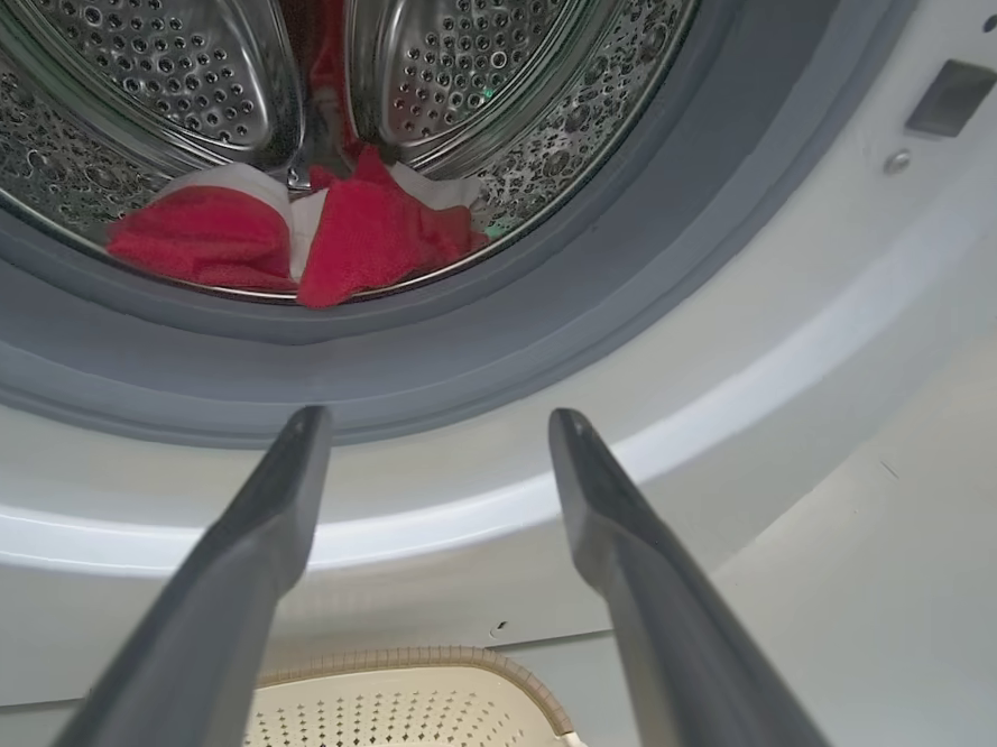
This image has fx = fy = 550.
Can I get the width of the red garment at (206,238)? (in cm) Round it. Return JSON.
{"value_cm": 4}
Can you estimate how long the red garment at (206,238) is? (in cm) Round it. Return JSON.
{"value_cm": 7}
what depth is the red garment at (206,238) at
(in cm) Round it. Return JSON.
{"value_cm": 23}
